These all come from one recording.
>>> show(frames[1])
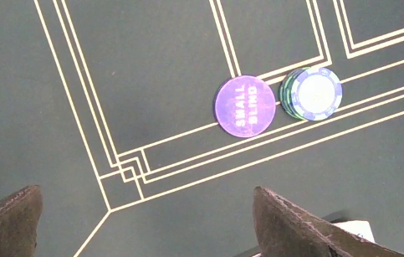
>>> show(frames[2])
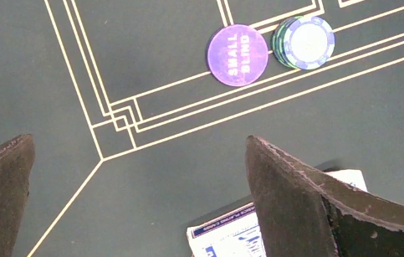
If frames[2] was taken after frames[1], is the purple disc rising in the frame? yes
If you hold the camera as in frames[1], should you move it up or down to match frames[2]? down
